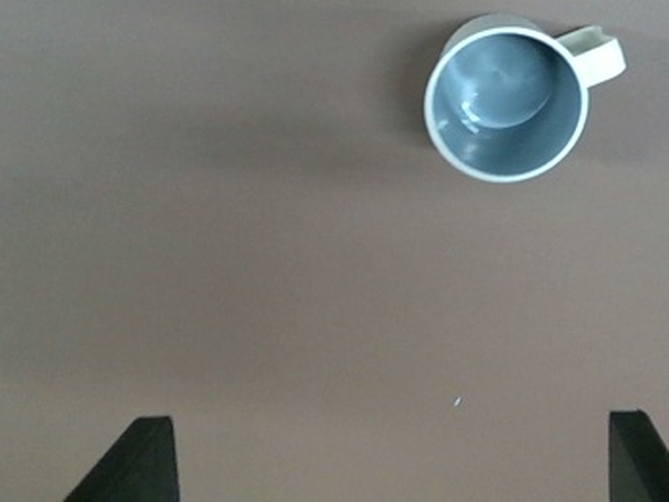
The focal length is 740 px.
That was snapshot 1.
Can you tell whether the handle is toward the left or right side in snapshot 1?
Right.
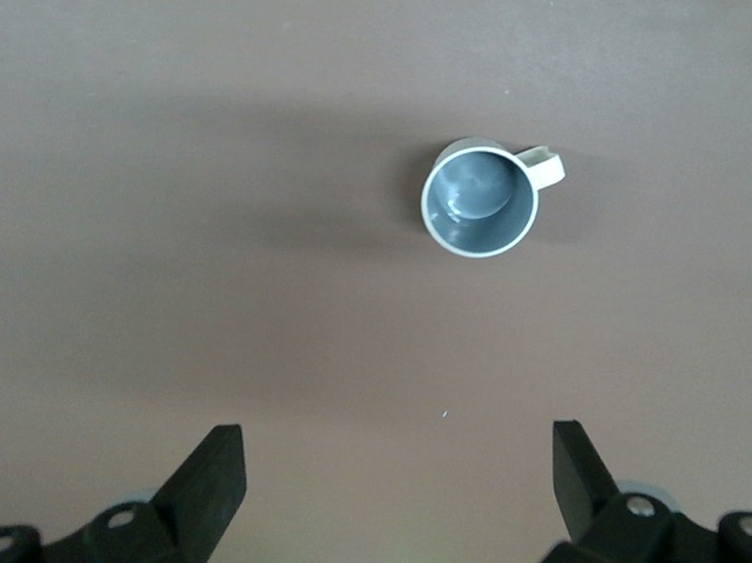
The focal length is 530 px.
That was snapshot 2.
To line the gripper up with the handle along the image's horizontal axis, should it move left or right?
Right.
